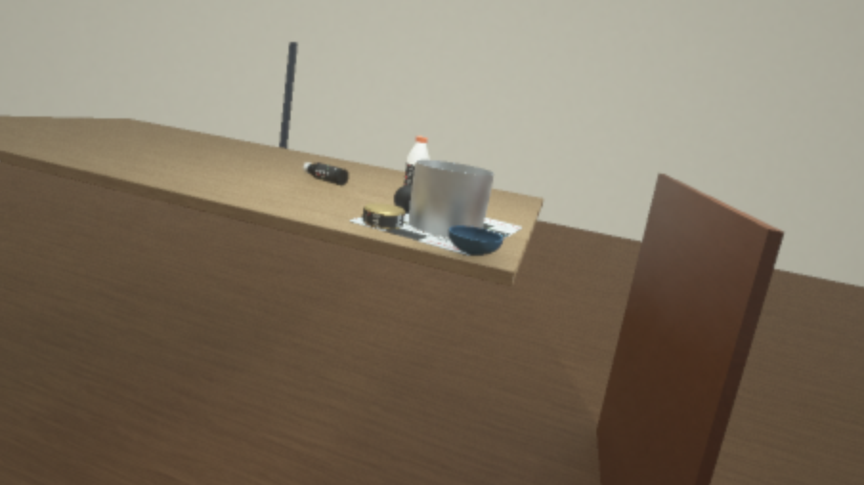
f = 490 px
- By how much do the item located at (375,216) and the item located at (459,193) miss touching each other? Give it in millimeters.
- 17 mm
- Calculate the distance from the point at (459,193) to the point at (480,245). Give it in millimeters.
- 143 mm
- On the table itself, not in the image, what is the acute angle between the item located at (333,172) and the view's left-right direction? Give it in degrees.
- 31°
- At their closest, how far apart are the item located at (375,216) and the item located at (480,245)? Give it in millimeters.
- 112 mm
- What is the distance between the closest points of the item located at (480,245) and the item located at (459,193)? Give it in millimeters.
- 29 mm
